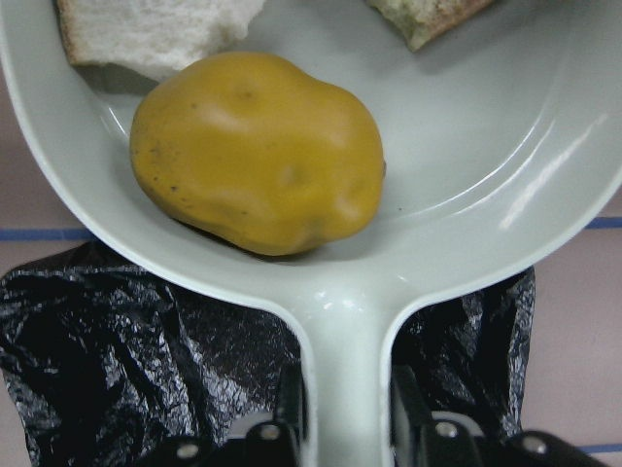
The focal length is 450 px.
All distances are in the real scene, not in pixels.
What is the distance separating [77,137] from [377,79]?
0.120 metres

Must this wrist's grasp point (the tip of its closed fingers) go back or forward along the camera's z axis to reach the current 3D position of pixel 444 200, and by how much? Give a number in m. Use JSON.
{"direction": "forward", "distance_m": 0.030}

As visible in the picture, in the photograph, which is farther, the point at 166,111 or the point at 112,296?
the point at 112,296

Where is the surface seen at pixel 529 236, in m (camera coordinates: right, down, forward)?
(0.074, 0.001, 0.156)

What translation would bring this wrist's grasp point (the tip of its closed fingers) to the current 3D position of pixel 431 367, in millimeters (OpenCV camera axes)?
(78, 44, 182)

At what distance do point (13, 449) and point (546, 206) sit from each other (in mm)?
465

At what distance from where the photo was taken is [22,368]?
26.9 cm

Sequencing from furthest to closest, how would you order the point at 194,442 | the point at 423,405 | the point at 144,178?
1. the point at 144,178
2. the point at 423,405
3. the point at 194,442

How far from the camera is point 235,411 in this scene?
0.337 m

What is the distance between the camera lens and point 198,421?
337 millimetres

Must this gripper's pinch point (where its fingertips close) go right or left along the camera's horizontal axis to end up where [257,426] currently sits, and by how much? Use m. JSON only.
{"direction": "left", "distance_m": 0.026}

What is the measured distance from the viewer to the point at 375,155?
15.5 centimetres

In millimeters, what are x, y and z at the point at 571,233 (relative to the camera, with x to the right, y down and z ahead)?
(84, 0, 147)

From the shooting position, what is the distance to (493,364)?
314 mm

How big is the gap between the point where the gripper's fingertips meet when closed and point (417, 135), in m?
0.111

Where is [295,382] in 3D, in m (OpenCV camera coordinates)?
(-0.005, 0.048, 0.144)

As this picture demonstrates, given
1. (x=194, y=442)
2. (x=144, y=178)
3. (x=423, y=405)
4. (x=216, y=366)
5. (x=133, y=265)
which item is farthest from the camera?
(x=216, y=366)

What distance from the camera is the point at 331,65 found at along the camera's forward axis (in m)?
0.191

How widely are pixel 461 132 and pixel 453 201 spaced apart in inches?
1.21

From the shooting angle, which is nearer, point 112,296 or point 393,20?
point 393,20

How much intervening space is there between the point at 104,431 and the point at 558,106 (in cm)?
33.4

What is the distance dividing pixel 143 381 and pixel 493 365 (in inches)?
9.73

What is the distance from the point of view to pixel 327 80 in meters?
0.193

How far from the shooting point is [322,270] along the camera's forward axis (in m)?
0.166

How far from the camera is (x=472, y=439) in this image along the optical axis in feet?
0.362

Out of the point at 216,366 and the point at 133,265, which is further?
the point at 216,366

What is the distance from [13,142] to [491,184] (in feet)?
1.118
